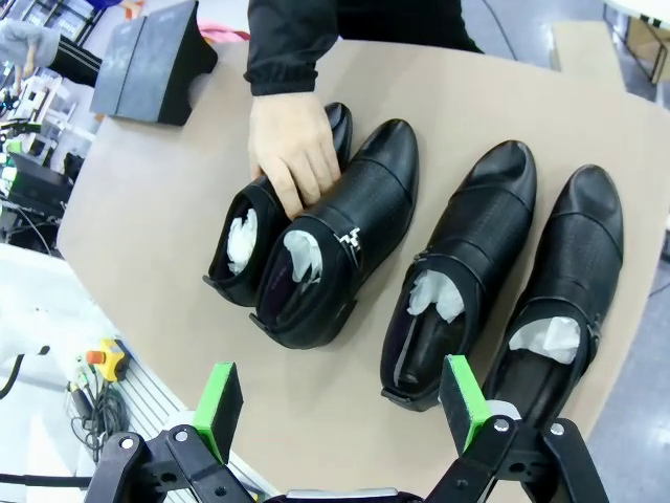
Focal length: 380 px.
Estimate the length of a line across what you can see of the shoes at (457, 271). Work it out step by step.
Real span ≈ 7.1 cm
Endpoints: (421, 253), (498, 292)
Apparent span = √((498 − 421)² + (292 − 253)²) = 86 px
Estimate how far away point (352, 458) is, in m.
0.38
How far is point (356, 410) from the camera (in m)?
0.39
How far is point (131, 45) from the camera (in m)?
0.69
